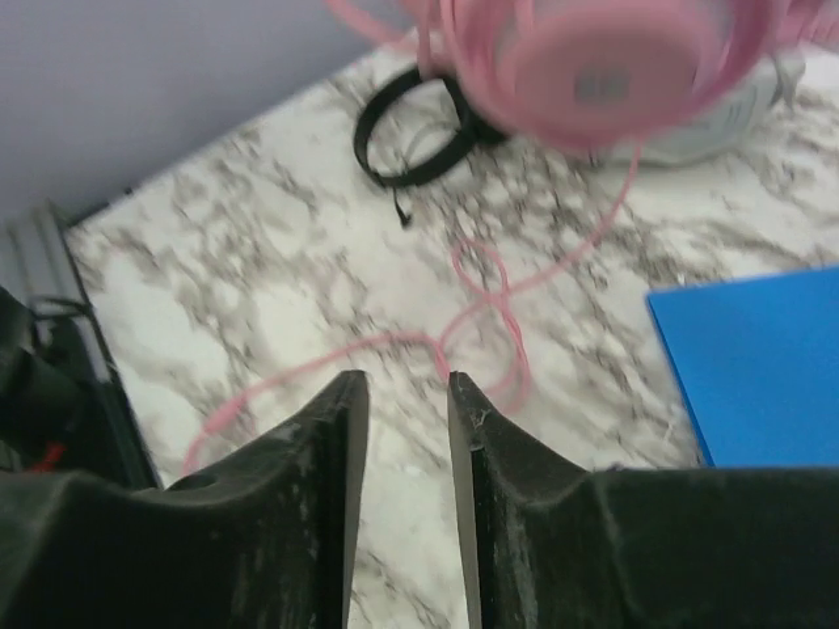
Do I correct left or right to get aligned with the blue sheet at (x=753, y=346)?
a: right
b: left

a: right

Can you tell me the distance from the gripper's fingers to the pink headphones at (x=578, y=75)?
a: 2.2 in
b: 4.4 in
c: 6.2 in
d: 3.1 in

b: 4.4 in

After a 7 in push forward along its pointing axis, is the end effector still shy of the blue sheet?
a: Yes
b: No

b: No

